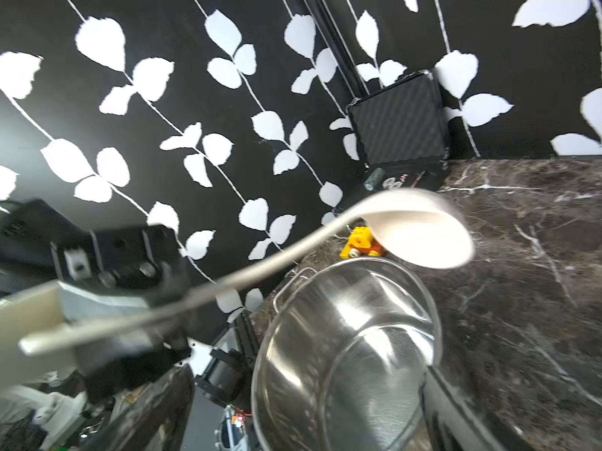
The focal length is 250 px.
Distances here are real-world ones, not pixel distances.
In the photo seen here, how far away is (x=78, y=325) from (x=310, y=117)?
0.763 metres

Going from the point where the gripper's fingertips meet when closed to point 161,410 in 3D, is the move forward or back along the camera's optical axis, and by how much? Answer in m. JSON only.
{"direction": "back", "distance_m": 0.020}

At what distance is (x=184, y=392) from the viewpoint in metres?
0.089

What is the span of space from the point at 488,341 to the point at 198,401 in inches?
26.46

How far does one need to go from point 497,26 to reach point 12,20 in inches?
36.65

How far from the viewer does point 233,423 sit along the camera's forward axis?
1.752ft

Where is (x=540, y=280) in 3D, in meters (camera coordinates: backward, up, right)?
(-0.370, -0.077, 0.356)

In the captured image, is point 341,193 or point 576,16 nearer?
point 576,16

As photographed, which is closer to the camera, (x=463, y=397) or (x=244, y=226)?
(x=463, y=397)

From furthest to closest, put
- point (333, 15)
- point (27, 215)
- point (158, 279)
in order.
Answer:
point (333, 15) → point (27, 215) → point (158, 279)

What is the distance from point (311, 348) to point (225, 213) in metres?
0.455

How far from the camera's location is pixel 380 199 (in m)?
0.187

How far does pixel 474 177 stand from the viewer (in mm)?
590

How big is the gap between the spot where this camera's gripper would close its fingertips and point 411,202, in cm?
13.2

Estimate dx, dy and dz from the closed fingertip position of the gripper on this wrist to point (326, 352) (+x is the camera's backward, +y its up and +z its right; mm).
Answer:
(-364, -165, 45)

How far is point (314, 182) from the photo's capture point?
0.842 m

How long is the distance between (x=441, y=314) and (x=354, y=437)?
23.0 centimetres

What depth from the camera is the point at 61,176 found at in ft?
1.934

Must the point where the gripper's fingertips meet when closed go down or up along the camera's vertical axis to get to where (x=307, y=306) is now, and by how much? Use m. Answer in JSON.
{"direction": "down", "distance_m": 0.078}

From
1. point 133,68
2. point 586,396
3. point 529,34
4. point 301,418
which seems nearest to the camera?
point 586,396

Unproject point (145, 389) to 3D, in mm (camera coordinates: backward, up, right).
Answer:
(-167, -102, -104)

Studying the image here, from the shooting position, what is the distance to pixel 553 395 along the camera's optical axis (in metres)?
0.284

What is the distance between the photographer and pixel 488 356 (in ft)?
1.136

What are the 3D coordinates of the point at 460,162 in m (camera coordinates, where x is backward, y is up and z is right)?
(-0.659, 0.153, 0.417)

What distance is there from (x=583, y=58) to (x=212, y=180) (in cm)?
77.7

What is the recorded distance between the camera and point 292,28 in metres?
0.719

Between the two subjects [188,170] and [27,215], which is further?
[188,170]
